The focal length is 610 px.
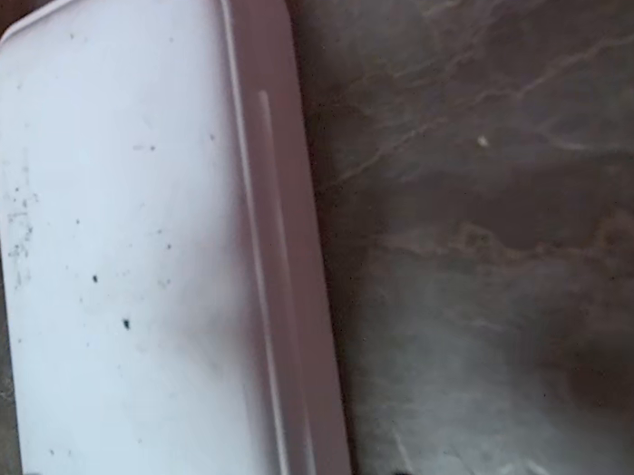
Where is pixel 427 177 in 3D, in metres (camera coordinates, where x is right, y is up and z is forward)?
(0.021, 0.012, 0.126)

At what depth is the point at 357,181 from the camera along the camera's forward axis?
13.4 cm

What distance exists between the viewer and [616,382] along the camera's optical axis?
0.115 meters

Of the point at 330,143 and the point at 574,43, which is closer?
the point at 574,43

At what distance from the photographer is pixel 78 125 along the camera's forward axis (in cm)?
13.2

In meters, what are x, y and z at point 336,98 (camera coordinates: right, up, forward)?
(0.004, 0.029, 0.134)

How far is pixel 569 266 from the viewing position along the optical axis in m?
0.116

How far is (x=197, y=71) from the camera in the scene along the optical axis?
11.5 cm

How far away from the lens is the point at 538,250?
4.64 inches

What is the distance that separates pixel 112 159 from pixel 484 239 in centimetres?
7.7

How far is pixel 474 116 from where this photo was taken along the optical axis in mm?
120

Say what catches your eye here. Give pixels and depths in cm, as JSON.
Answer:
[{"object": "pale blue-grey pencil case", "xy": [156, 252], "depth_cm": 12.3}]

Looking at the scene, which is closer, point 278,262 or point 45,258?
point 278,262

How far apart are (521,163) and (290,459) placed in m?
0.065

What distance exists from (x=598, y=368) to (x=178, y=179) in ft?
0.262

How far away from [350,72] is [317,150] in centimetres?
1.7

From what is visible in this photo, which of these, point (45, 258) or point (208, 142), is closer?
point (208, 142)

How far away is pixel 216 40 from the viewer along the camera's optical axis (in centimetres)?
11.3
